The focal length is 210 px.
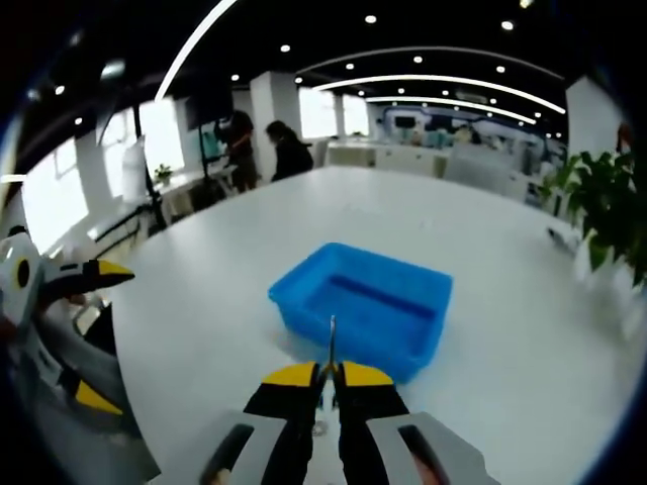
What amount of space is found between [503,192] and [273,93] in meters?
3.710

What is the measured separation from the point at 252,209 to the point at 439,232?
1.701 ft

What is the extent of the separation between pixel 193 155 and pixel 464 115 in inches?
234.52

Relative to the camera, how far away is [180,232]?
0.534 meters

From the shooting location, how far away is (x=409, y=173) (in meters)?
2.340

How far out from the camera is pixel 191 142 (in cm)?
320.8

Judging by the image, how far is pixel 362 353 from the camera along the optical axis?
17.7 centimetres

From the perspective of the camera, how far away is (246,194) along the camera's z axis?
784 mm

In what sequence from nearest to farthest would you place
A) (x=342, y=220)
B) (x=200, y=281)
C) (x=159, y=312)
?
(x=159, y=312), (x=200, y=281), (x=342, y=220)

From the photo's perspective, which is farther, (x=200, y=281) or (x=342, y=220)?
(x=342, y=220)

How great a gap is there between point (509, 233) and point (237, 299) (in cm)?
61.7

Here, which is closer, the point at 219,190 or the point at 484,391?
the point at 484,391

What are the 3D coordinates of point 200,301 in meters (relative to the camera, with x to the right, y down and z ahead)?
(-0.193, 0.068, 0.283)

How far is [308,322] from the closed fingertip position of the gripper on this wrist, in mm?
78

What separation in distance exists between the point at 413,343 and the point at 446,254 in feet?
0.688

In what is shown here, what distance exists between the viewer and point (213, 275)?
1.110 feet

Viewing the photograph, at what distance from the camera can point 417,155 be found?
7.182 feet

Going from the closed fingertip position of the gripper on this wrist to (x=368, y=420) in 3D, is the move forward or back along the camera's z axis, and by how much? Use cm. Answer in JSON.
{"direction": "back", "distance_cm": 7.3}

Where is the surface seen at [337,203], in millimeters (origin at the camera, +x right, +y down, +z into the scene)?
(30, -150, 587)

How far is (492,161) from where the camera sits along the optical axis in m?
1.052

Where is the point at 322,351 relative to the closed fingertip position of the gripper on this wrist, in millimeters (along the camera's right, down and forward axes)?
(-8, 38, 86)

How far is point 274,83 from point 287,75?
14.93 inches

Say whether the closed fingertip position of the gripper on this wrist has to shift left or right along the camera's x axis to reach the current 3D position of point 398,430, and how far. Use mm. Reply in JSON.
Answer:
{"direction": "right", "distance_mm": 18}

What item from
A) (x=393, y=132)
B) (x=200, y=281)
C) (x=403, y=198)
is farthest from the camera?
(x=393, y=132)

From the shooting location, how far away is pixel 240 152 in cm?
212.2

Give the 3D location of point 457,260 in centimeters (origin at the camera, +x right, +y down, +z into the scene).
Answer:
(23.1, 0.6, 32.8)

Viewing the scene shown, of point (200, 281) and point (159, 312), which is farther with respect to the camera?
point (200, 281)
